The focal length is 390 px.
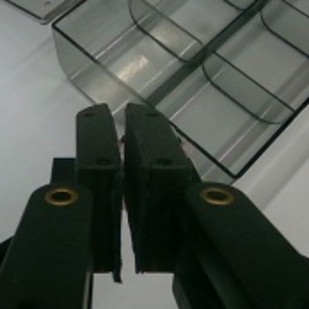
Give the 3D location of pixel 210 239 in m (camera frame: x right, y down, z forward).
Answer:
(0.009, 0.014, 0.068)

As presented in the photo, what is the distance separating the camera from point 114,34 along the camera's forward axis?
0.251 metres

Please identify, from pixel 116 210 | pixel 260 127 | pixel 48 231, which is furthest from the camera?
pixel 260 127

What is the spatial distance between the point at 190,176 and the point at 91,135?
2.7 cm

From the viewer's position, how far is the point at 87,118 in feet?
0.348

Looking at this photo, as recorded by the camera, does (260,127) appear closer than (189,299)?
No

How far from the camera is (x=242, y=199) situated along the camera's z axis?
7.9 centimetres

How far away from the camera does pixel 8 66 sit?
23.9 centimetres

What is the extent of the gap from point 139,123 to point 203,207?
35mm

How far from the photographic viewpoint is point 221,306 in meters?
0.070

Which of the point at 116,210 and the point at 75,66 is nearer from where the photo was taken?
the point at 116,210

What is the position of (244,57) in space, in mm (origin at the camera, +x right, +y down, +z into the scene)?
(56, -62, 258)

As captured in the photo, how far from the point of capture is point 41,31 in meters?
0.253

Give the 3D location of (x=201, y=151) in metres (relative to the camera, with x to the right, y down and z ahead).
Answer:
(0.020, -0.001, 0.180)

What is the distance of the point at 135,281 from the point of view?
0.650ft

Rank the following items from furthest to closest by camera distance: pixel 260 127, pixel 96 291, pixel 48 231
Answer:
pixel 260 127 → pixel 96 291 → pixel 48 231

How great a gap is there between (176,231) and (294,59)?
0.210 meters

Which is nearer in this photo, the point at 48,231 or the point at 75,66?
the point at 48,231

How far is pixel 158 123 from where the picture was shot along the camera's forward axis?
0.340 feet

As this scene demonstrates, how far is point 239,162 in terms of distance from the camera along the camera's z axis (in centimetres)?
23.0

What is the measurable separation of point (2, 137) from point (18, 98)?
0.092 ft

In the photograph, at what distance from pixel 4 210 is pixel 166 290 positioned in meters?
0.096

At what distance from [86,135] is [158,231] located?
2.9 centimetres
